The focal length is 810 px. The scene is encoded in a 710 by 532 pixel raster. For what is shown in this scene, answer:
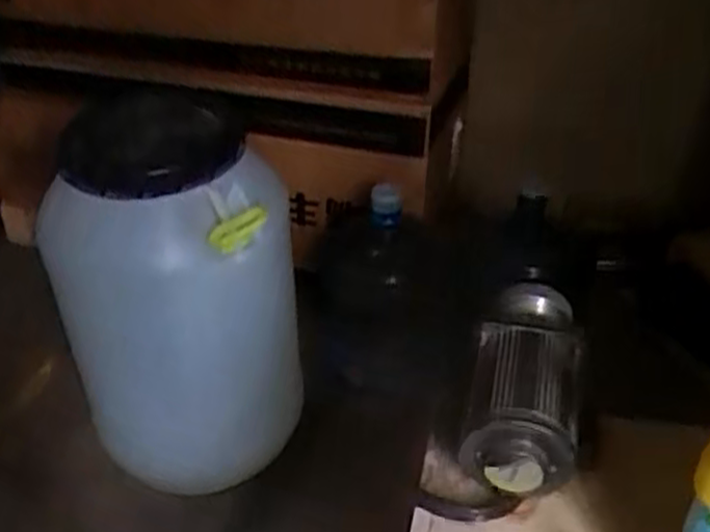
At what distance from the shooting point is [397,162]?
1691 mm

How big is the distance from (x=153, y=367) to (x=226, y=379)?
0.130m

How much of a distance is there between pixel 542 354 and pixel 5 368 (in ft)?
4.940

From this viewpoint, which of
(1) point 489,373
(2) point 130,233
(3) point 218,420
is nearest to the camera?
(1) point 489,373

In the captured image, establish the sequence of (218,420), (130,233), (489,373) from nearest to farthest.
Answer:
(489,373) < (130,233) < (218,420)

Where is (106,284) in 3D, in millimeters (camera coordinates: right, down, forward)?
(-409, 30, 1313)

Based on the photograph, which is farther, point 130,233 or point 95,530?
point 95,530

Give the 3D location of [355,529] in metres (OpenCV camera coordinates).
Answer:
(0.000, 0.472, 1.443)

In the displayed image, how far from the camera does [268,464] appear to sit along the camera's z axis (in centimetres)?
155.4

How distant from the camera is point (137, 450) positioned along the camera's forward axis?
1507 mm

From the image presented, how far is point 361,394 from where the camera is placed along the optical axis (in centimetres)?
160.2

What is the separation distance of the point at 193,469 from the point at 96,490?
0.230 m

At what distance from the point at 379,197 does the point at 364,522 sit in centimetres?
58.8

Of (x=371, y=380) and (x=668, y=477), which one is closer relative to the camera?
(x=668, y=477)

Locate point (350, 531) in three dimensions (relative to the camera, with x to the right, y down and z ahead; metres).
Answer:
(-0.008, 0.477, 1.447)

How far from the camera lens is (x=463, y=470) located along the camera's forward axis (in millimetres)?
645

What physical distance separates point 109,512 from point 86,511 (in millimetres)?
50

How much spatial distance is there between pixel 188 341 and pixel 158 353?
0.058 meters

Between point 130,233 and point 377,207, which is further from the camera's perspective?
point 377,207

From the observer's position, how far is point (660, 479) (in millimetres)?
734

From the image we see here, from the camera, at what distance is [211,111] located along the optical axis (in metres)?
1.377

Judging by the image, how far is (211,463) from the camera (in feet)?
4.908

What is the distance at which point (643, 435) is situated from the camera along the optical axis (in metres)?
0.700
